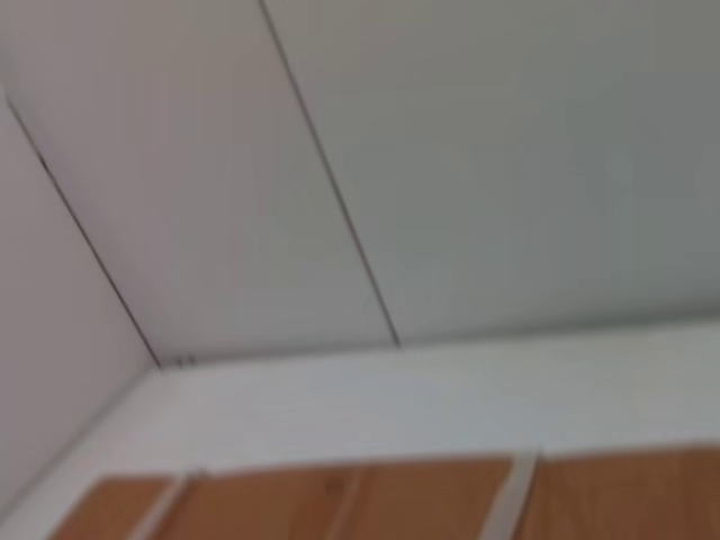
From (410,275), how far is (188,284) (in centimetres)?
33.1

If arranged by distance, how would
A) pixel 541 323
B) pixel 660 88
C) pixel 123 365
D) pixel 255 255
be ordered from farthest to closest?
1. pixel 123 365
2. pixel 255 255
3. pixel 541 323
4. pixel 660 88

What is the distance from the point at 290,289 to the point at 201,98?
0.25 metres

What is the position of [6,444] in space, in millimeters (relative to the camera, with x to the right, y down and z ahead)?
(-452, 217, 861)

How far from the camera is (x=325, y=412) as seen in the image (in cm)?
77.9

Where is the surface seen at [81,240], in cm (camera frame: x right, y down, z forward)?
(-40.5, -4.5, 97.1)

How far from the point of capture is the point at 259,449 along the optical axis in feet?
2.50

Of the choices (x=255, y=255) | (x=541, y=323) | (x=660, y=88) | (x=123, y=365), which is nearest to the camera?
(x=660, y=88)

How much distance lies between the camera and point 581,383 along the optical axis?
647 millimetres

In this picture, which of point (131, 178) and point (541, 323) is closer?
point (541, 323)

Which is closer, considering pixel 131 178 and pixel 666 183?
pixel 666 183

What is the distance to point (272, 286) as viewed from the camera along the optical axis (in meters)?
0.86

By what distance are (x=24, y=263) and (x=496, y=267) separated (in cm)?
60.9

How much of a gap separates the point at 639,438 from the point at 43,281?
755 millimetres

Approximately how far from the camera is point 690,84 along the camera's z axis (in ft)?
1.82

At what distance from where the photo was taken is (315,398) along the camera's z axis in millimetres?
814

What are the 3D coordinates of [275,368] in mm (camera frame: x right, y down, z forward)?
(-126, 132, 926)

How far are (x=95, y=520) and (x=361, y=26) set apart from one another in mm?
507

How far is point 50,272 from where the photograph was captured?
0.93m

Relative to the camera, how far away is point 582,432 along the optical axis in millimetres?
588

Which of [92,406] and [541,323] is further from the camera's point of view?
[92,406]

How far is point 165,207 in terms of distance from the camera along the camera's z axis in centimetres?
86.6

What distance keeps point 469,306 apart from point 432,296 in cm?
4.3
